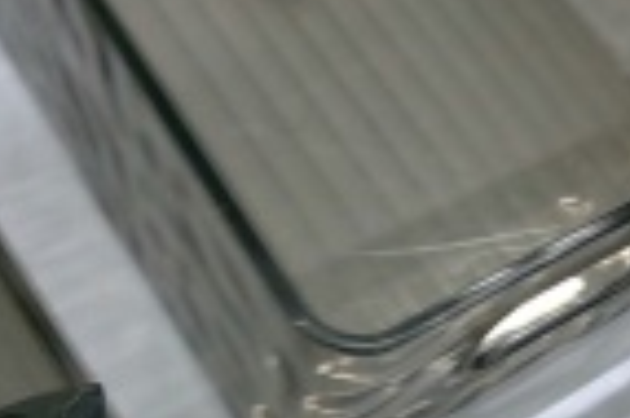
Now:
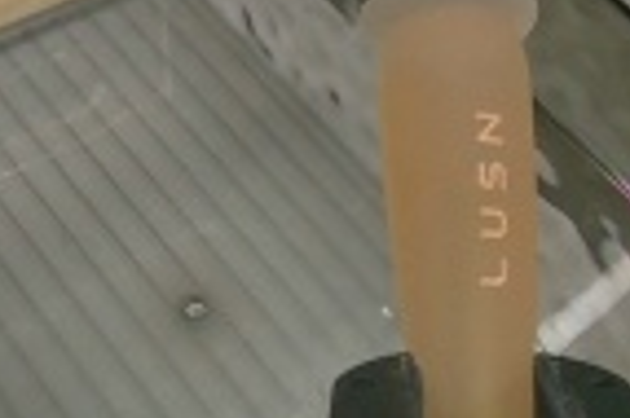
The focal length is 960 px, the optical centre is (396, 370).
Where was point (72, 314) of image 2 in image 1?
out of view
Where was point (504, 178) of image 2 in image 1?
moved
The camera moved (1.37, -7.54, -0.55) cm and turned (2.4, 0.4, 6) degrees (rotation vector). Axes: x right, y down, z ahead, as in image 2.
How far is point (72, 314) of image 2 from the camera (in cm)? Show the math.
Match in image 1: out of view, so can't triangulate
Estimated depth ~ 26.7 cm
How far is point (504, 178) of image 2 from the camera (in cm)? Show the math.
Match in image 1: it moved, so can't triangulate
Estimated depth ~ 8.9 cm
